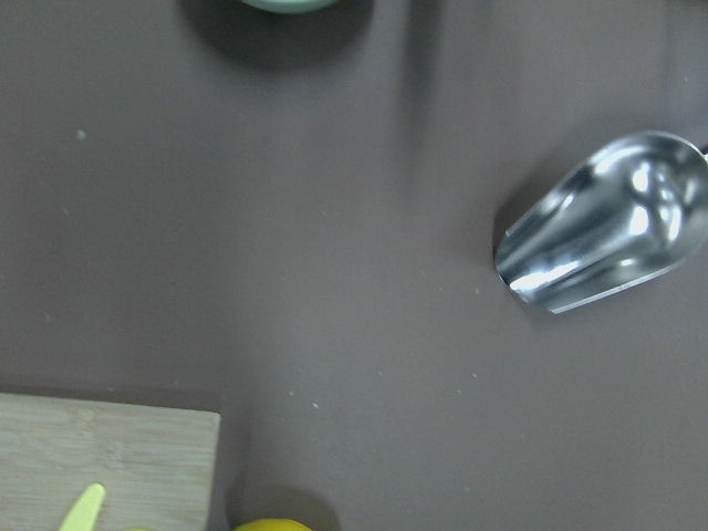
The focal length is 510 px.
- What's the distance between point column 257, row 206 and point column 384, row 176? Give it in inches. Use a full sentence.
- The Euclidean distance from point column 257, row 206 to point column 384, row 176 measures 3.6 inches.
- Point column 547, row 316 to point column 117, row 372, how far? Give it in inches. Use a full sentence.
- distance from point column 547, row 316 to point column 117, row 372 is roughly 12.2 inches
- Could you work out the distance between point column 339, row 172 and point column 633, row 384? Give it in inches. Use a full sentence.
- The distance of point column 339, row 172 from point column 633, row 384 is about 10.9 inches.
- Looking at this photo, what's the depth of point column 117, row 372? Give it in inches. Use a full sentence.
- The image puts point column 117, row 372 at a depth of 13.9 inches.
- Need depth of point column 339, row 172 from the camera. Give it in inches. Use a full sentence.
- Looking through the camera, point column 339, row 172 is about 14.3 inches away.
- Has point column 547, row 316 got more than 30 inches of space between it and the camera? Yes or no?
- no
